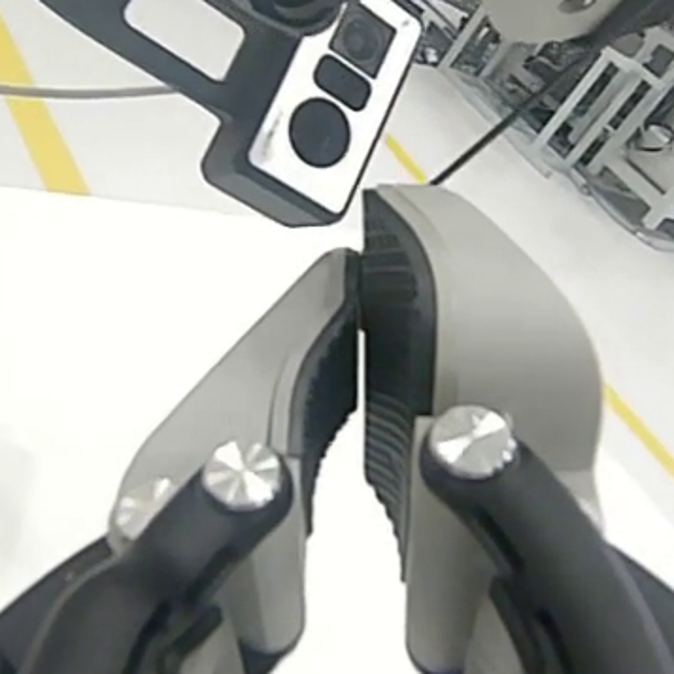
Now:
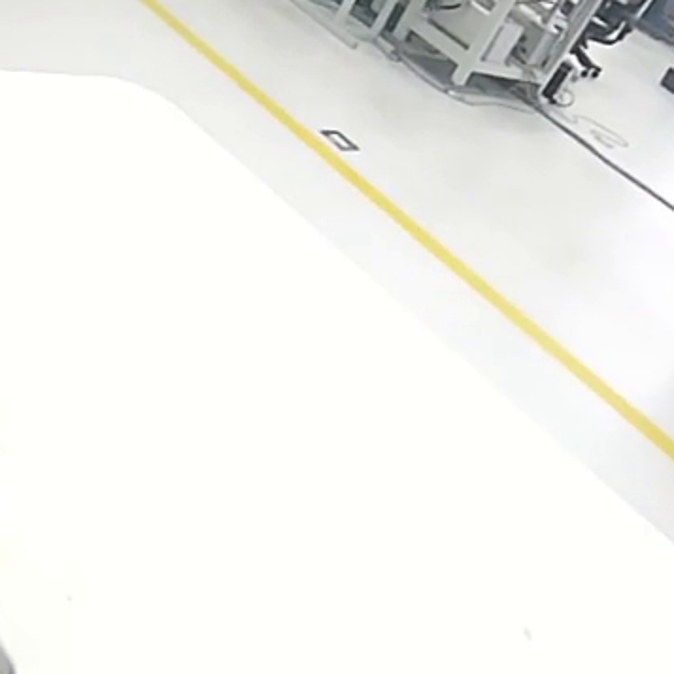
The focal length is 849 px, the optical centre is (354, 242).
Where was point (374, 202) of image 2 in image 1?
hidden
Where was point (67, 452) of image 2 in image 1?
out of view
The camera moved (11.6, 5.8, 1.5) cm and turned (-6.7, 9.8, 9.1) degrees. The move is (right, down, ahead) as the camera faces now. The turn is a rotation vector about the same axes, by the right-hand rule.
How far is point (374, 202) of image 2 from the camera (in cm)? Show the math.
Match in image 1: hidden, so can't triangulate
Depth by eye ≈ 259.5 cm
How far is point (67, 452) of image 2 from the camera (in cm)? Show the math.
Match in image 1: out of view, so can't triangulate
Depth by eye ≈ 37.6 cm
